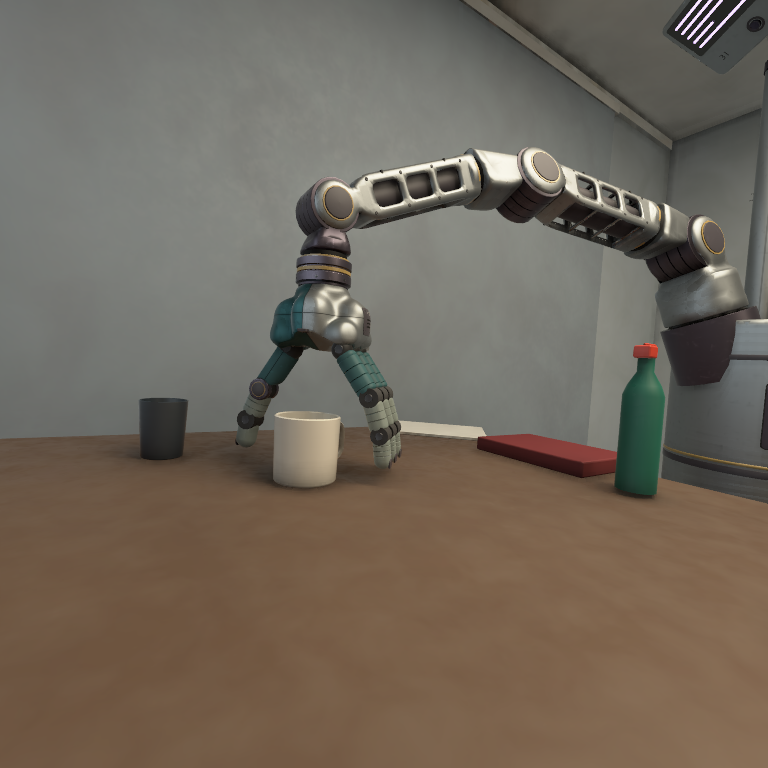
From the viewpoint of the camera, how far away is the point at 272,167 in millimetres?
1341

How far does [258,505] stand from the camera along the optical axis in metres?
0.46

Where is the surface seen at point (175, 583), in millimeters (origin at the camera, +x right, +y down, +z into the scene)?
(-150, 143, 291)

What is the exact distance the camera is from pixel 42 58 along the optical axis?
1.02m

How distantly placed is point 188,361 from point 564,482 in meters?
1.10

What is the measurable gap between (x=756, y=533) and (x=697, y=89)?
2.99m

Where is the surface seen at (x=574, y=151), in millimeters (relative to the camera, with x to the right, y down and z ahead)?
(1027, -1253, 2181)

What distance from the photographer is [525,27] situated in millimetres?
1990

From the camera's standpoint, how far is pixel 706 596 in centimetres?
31.8

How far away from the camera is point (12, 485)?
47.2cm

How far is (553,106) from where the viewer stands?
2066 mm

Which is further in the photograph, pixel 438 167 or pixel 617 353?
pixel 617 353

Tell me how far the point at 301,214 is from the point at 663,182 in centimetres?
327.9

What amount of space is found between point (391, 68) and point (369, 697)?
75.68 inches

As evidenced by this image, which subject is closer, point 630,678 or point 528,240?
point 630,678

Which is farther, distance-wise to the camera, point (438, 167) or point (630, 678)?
point (438, 167)

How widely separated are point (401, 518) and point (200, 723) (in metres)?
0.28

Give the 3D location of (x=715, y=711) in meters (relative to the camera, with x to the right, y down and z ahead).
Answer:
(0.169, 0.166, 0.206)

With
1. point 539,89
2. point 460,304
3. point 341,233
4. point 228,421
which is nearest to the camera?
point 341,233

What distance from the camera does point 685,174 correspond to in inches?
109.60

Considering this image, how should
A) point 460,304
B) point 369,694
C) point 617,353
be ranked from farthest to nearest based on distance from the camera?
point 617,353 → point 460,304 → point 369,694

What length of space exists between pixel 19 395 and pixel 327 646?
3.998 feet

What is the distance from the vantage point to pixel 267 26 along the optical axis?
1.30 meters
